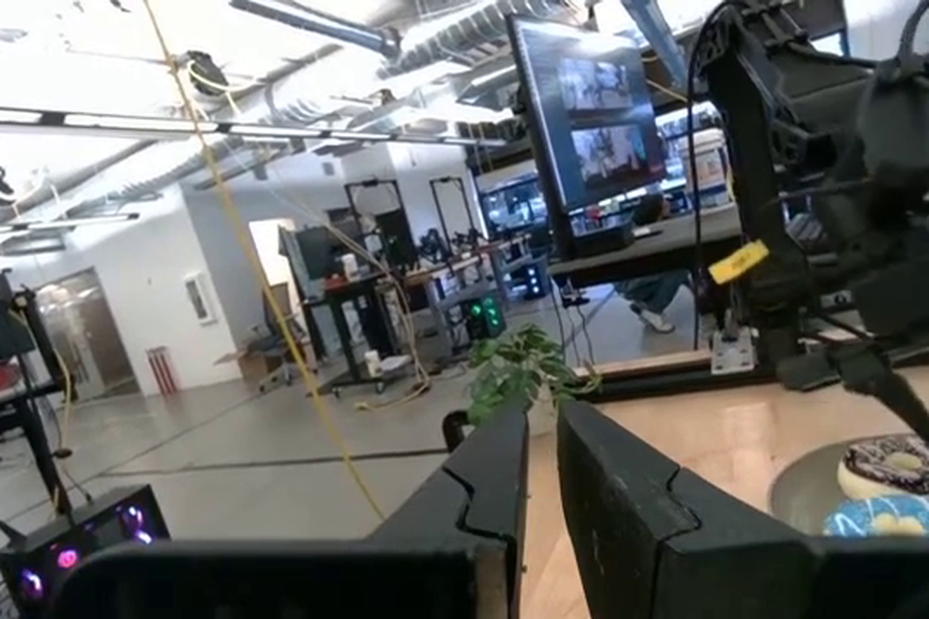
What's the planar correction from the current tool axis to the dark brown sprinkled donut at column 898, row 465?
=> Right 11.0 inches, down 6.9 inches.
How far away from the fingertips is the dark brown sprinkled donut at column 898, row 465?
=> 15.9 inches.
